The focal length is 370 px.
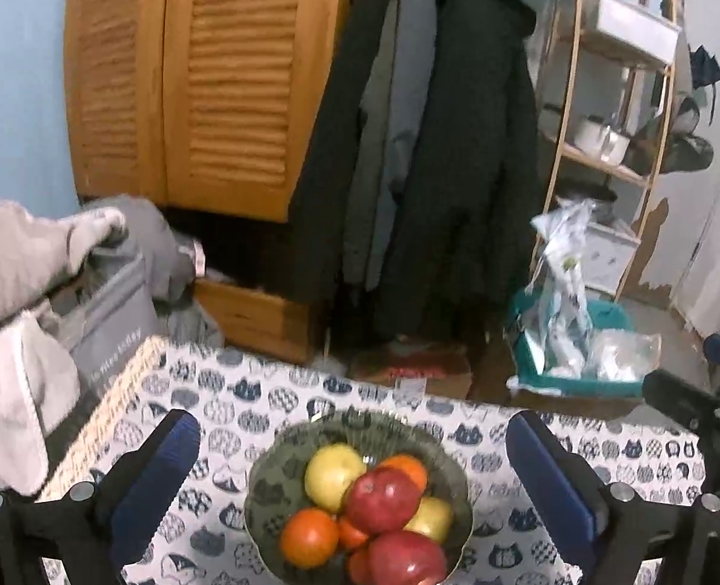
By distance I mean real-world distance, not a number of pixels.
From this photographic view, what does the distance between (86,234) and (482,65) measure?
2.410ft

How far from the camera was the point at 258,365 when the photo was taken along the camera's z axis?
0.512 metres

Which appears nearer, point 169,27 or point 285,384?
point 285,384

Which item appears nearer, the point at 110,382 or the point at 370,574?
the point at 370,574

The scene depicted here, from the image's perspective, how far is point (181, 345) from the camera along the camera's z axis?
517mm

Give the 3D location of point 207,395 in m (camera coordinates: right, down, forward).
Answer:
(-0.209, 0.141, 0.467)

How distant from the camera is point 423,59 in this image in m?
0.525

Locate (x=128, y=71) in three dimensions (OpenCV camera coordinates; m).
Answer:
(-0.535, -0.522, 0.630)

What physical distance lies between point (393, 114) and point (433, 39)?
163mm

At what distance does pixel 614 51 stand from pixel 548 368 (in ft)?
2.740

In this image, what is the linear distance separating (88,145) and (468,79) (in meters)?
0.947

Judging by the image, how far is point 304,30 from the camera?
21.66 inches

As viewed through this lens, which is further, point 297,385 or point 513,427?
point 297,385

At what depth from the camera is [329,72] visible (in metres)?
0.583

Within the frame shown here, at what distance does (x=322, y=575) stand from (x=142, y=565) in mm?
196

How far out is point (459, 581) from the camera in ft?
0.994

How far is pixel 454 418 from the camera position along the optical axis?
48.1cm

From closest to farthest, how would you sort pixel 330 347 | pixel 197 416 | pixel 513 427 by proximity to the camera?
pixel 513 427 → pixel 197 416 → pixel 330 347

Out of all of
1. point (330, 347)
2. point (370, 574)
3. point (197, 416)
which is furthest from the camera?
point (330, 347)

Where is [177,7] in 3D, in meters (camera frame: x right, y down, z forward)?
(-0.377, -0.605, 0.539)

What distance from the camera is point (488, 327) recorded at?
85.5 centimetres

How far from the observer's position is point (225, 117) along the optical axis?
0.674m

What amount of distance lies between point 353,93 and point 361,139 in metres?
0.088
